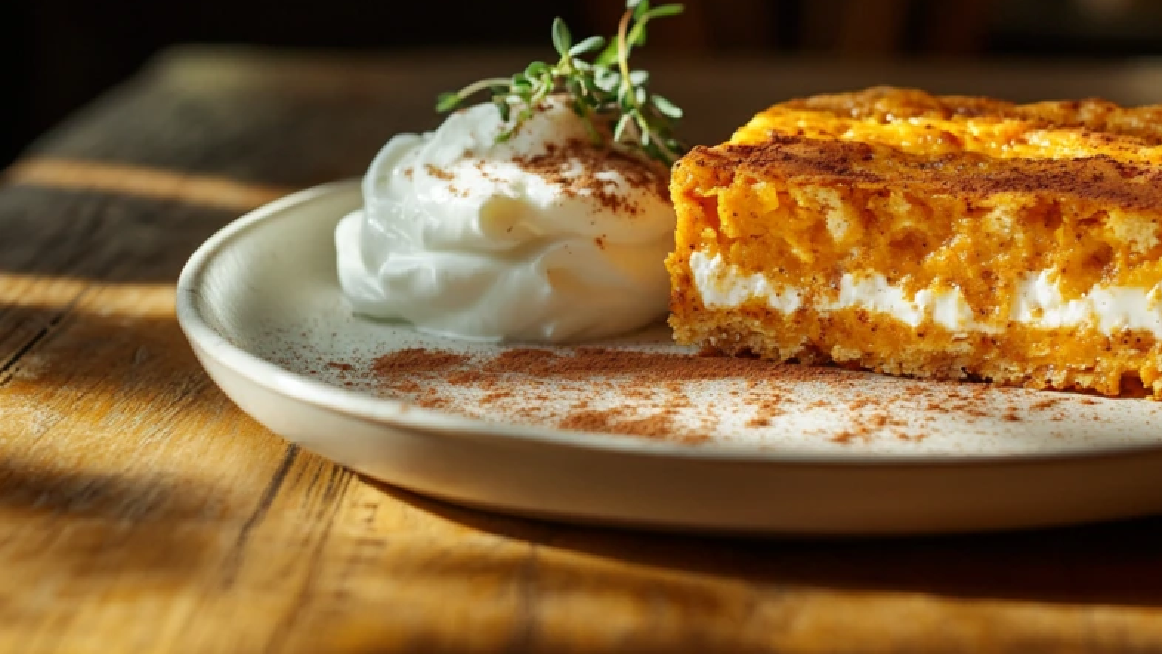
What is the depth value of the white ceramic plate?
18.6 inches.
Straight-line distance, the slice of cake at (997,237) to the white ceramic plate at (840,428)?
2.0 inches.
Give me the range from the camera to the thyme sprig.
21.9 inches.
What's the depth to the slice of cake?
19.8 inches.
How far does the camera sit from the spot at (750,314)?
20.4 inches.
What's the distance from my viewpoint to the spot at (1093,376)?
19.7 inches.
